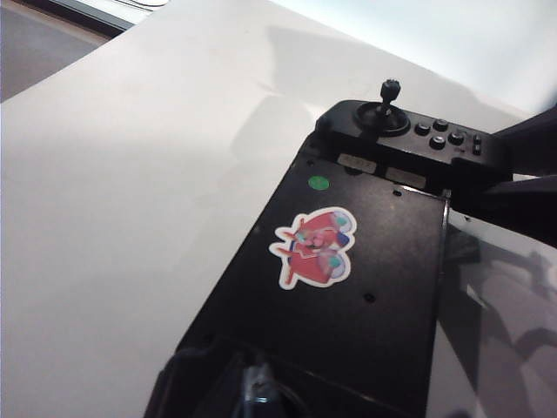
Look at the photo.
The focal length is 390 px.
Query: So if I just push forward from here, do I pass within 10 millimetres of the small green light at pixel (318,182)? True or false?
Result: false
Query: Determine whether the gripper is lined up with the pinkish sticker to a tolerance of 10 millimetres. True or false?
Result: false
Query: If the end effector travels 50 millimetres straight along where it's pointed, does it stop short of the small green light at pixel (318,182)? True or false?
Result: true
Query: Need depth of the pinkish sticker from the camera. Reply in plain English.
Result: 171 millimetres or so.
